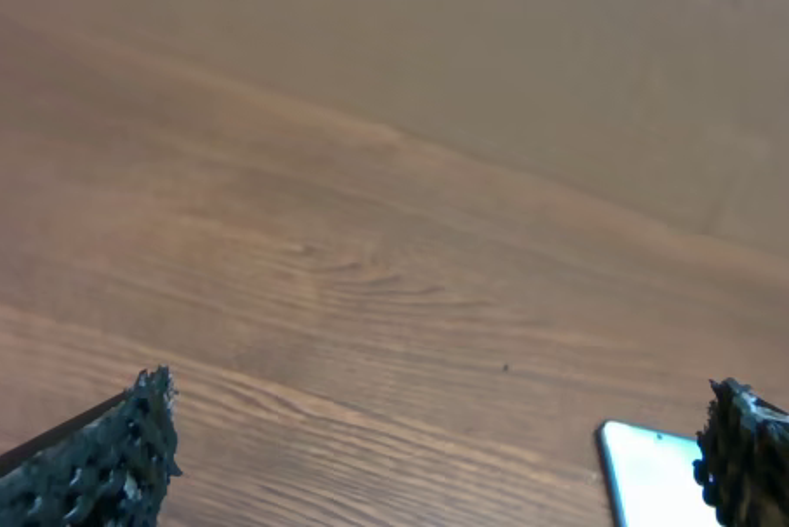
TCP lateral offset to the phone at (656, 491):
right 0.113 m
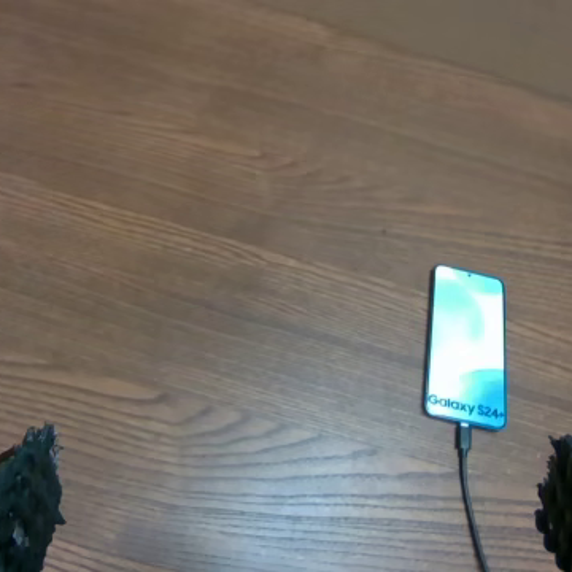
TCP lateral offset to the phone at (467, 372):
right 0.146 m
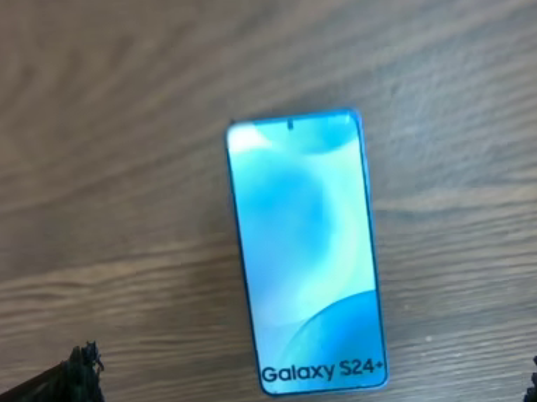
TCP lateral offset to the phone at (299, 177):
left 0.012 m
